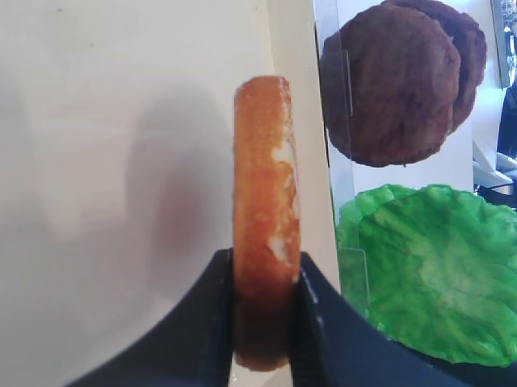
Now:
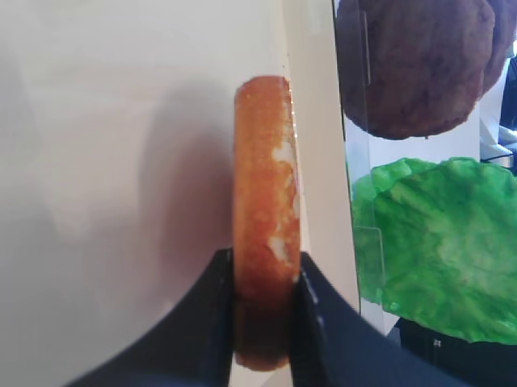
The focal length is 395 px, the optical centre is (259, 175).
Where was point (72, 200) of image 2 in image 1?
[75, 219]
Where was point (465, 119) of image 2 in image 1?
[438, 150]
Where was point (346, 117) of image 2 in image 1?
[331, 145]
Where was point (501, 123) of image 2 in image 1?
[498, 150]
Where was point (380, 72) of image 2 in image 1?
[362, 106]
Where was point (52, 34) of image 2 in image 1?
[63, 74]
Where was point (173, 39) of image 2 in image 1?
[170, 76]
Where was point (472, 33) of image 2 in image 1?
[440, 73]
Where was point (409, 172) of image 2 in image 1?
[391, 197]
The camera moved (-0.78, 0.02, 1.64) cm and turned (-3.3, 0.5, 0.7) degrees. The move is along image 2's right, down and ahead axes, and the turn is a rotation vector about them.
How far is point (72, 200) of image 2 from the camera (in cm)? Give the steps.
Same point in image 1: (75, 219)
Lens distortion: small
With the camera's turn undone = (75, 219) rotated by (3.3, -0.5, -0.7) degrees = (72, 198)
Shift in y = 198 - 200 = -2 px, too small to triangulate
Estimated depth ~ 13.0 cm
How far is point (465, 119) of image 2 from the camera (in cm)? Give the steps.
Same point in image 1: (438, 150)
Lens distortion: small
With the camera's turn undone = (438, 150) rotated by (3.3, -0.5, -0.7) degrees = (434, 125)
Shift in x = 434 - 465 = -31 px
Pixels from centre = 434 - 259 = 175 px
Depth = (focal length * move right - pixels from centre * move ahead) / shift = (395 * (-0.78) - 175 * 1.64) / (-31) = (-308.1 - 287) / (-31) = -595.1 / (-31) = 19.2 cm
